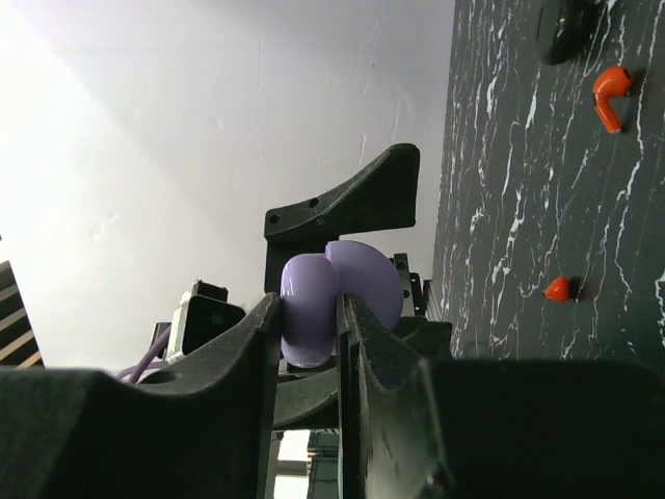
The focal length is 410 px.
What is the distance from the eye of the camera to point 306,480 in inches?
113.37

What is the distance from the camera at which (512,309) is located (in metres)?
0.365

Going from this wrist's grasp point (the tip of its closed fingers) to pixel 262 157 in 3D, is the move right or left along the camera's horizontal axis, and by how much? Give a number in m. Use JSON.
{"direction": "left", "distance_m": 0.127}

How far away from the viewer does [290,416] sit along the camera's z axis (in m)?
0.206

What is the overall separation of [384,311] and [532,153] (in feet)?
0.814

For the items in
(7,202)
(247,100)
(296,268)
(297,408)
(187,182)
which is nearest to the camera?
(296,268)

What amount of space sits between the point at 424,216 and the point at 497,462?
0.781 metres

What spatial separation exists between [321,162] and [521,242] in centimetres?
48.7

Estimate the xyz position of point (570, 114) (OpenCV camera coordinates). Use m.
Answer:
(0.157, -0.091, 0.266)

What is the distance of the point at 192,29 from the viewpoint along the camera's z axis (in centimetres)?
70.0

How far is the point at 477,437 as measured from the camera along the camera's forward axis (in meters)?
0.031

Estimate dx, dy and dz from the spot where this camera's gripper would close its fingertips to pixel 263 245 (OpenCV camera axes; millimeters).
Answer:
(-137, -32, 700)

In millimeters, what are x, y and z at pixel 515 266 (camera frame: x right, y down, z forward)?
(161, 12, 359)

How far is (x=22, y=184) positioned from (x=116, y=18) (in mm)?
407

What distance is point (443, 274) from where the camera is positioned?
697 millimetres

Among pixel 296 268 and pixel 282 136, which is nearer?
pixel 296 268

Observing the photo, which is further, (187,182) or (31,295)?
(31,295)

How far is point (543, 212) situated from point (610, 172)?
0.276ft

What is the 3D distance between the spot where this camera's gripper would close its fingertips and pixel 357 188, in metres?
0.098

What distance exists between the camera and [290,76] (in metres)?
0.716

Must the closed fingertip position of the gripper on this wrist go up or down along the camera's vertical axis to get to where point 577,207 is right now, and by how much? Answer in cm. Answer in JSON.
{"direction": "up", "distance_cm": 4.6}

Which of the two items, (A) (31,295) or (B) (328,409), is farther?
(A) (31,295)

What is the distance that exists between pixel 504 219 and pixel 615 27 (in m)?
0.195

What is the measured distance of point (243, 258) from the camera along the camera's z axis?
86.6 centimetres

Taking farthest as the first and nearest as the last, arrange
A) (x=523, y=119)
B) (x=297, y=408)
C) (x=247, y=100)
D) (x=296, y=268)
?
(x=247, y=100) → (x=523, y=119) → (x=297, y=408) → (x=296, y=268)

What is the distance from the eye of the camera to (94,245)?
34.97 inches

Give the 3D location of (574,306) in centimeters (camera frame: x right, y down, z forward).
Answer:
(15.3, 3.4, 25.8)
